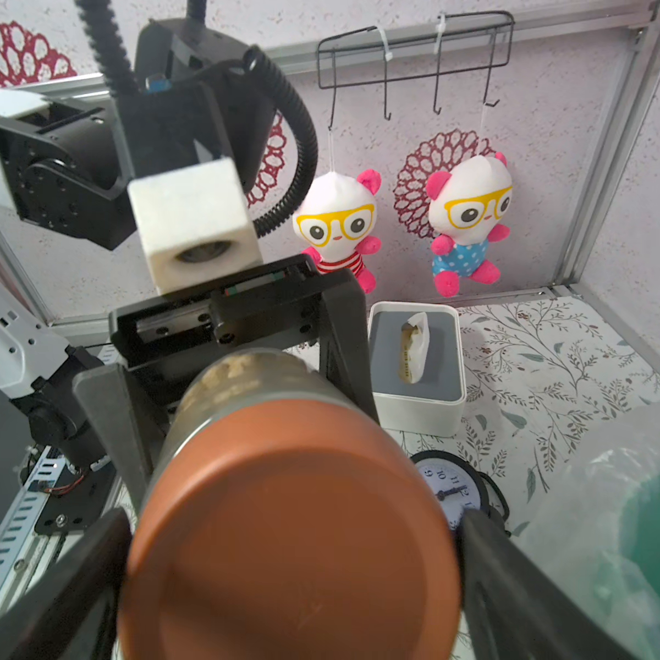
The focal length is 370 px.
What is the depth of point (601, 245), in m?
0.616
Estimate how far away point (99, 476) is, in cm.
46.7
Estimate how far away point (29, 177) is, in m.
0.208
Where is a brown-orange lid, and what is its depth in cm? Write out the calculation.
Pixel: (285, 531)
Edges: (136, 529), (447, 529)
Span in pixels = 447 - 136 = 311 px
True span ≈ 6.8 cm
Distance = focal length × true span / span in pixels = 370 × 6.8 / 311 = 8.1 cm
